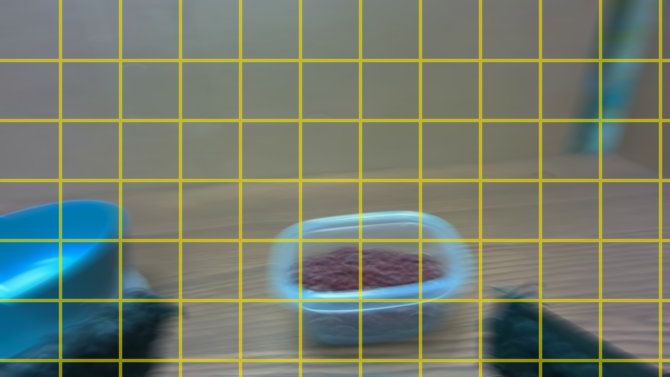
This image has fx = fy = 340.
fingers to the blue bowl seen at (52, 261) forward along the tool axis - 0.22 m
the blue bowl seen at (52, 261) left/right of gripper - left
